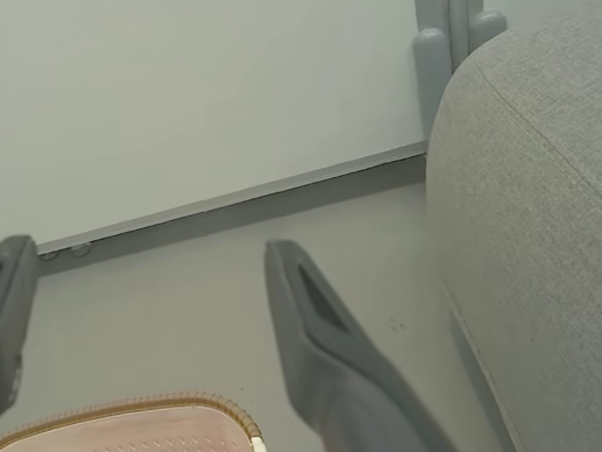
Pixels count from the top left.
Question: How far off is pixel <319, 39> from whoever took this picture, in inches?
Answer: Approximately 29.8 inches.

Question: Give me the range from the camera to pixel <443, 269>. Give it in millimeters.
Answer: Approximately 575 millimeters.

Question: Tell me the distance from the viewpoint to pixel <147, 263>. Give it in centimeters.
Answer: Approximately 91.0 centimeters.

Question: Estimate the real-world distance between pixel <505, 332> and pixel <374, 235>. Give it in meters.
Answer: Approximately 0.429 meters.

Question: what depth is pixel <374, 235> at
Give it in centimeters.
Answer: Approximately 85.2 centimeters.

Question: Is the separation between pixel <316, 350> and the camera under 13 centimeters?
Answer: Yes.

